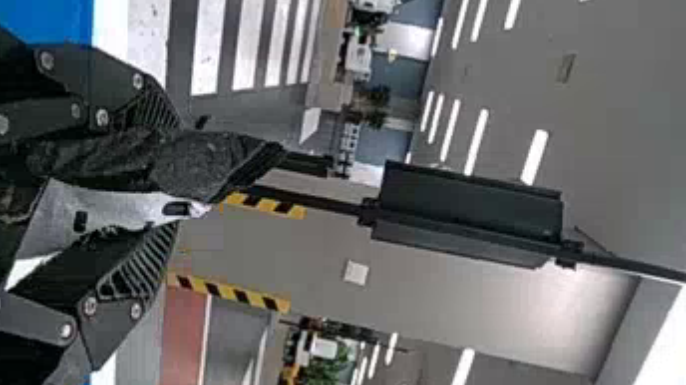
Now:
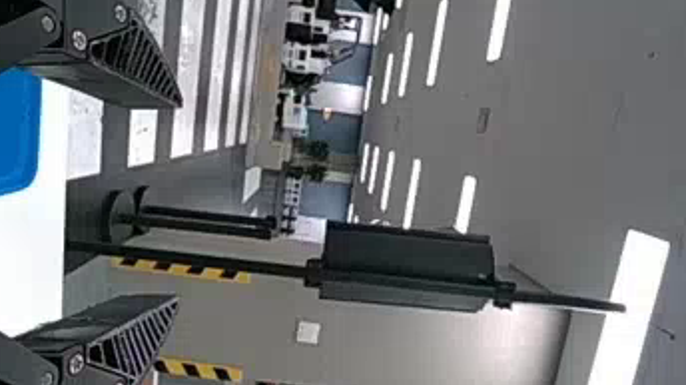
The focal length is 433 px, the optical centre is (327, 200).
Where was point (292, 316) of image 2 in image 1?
[341, 255]
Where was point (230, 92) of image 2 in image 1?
[294, 28]
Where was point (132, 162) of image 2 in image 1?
[195, 92]
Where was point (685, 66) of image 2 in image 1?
out of view
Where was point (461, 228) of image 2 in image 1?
[528, 182]
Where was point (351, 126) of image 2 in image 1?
[416, 72]
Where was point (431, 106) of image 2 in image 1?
[507, 51]
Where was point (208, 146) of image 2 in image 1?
[269, 82]
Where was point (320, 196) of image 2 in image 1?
[377, 143]
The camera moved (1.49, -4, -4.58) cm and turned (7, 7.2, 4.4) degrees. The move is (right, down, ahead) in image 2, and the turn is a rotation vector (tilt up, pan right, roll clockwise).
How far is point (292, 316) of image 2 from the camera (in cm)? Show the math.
Same point in image 1: (341, 255)
Lens distortion: small
Corrected for the turn = (341, 255) rotated by (-7, -7.2, -4.4) degrees = (293, 311)
Parallax in y = 311 - 316 = -5 px, too small to triangulate
Depth ≈ 243.1 cm
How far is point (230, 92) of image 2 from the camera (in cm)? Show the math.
Same point in image 1: (294, 28)
Lens distortion: small
Corrected for the turn = (294, 28) rotated by (-7, -7.2, -4.4) degrees = (230, 89)
Parallax in y = 89 - 92 = -3 px, too small to triangulate
Depth ≈ 466.5 cm
